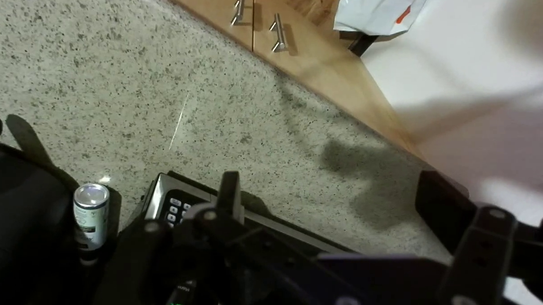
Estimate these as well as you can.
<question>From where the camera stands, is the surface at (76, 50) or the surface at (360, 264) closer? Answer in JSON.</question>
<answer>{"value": "surface at (360, 264)"}</answer>
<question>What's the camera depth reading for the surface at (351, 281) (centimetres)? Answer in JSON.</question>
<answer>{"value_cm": 8.7}</answer>
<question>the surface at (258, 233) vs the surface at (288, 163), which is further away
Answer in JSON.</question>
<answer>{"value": "surface at (288, 163)"}</answer>
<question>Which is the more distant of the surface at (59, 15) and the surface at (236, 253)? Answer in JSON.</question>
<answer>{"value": "surface at (59, 15)"}</answer>
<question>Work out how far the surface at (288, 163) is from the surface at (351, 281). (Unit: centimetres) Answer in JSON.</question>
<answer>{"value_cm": 22.2}</answer>
